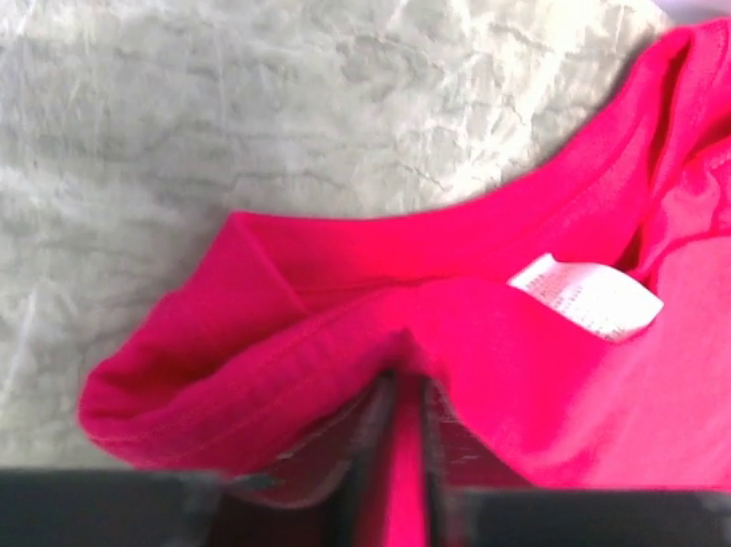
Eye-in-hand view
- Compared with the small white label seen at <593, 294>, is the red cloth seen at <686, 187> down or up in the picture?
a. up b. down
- a. up
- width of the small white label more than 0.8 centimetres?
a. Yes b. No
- a. Yes
